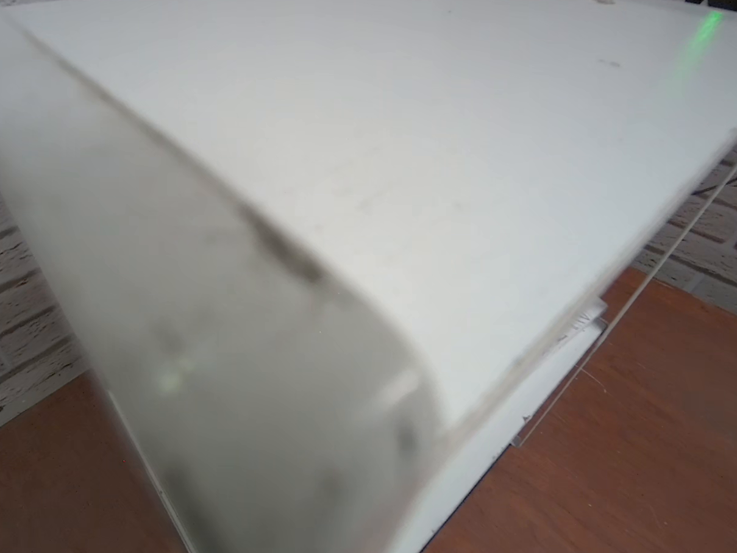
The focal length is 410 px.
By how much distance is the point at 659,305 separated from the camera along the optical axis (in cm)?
62.9

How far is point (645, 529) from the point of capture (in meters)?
0.409

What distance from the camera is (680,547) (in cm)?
40.4

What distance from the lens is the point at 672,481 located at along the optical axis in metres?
0.447

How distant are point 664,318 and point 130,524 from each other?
2.200ft

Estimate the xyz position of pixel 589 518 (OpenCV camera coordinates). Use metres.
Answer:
(0.196, 0.205, 0.405)

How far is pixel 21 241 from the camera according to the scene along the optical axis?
0.328 meters

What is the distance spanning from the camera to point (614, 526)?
40.5 centimetres

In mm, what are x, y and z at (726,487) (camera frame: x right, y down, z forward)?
(340, 191, 453)

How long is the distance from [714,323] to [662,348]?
10.6 cm

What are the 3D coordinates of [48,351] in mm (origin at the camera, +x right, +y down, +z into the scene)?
(-338, 75, 386)

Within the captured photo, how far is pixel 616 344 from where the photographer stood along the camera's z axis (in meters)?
0.563

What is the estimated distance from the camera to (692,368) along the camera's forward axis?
556 millimetres

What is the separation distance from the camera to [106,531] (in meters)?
0.310

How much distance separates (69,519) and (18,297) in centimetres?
19.5

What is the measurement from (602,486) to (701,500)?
3.59 inches
